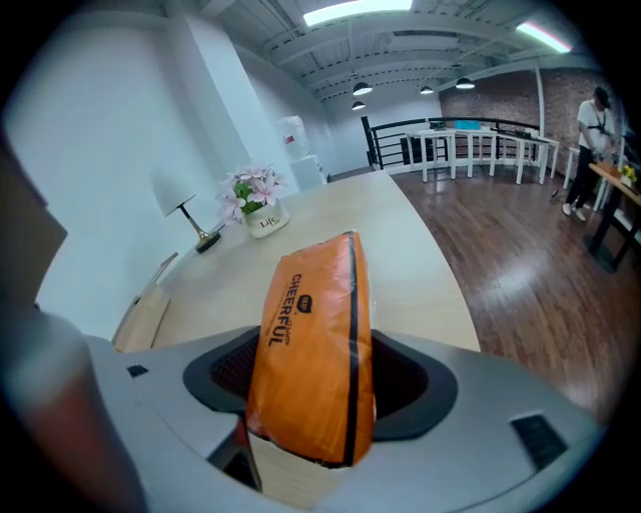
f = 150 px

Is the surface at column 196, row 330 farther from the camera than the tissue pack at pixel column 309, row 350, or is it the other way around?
surface at column 196, row 330
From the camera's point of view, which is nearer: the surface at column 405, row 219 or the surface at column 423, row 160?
surface at column 405, row 219
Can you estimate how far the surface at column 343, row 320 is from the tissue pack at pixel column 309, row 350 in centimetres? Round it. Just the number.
3
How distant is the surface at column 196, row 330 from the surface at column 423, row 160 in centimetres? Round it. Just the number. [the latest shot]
281
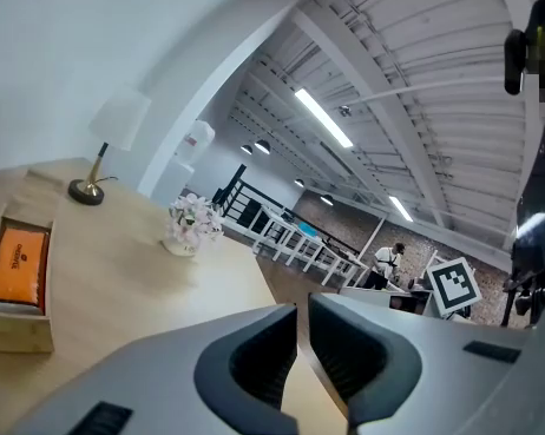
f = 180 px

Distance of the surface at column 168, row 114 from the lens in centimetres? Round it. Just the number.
94
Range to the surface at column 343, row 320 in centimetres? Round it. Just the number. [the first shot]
9
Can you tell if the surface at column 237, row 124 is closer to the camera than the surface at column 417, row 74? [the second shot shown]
nope
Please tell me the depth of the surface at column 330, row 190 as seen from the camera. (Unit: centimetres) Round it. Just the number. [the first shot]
53
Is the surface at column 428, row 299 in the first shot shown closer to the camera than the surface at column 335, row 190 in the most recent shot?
yep
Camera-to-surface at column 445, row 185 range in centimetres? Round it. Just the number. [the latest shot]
232
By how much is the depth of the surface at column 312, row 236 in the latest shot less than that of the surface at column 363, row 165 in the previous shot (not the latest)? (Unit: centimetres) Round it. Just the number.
88
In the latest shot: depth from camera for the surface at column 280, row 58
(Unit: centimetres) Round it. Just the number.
226
